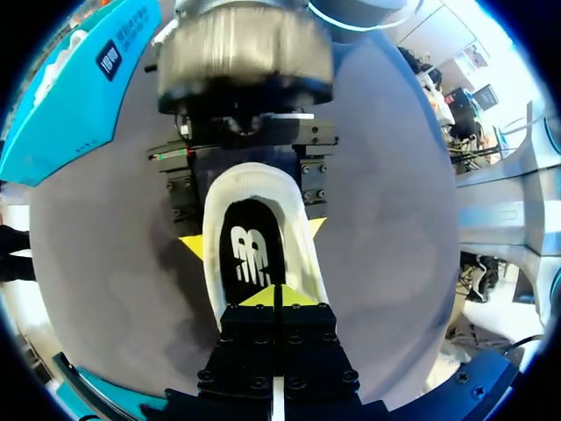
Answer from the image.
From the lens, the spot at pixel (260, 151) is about twenty centimetres away.
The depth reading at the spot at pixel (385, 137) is twenty-four centimetres.
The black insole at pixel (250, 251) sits fifteen centimetres from the camera.
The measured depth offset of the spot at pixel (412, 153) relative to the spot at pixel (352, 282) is four centimetres.
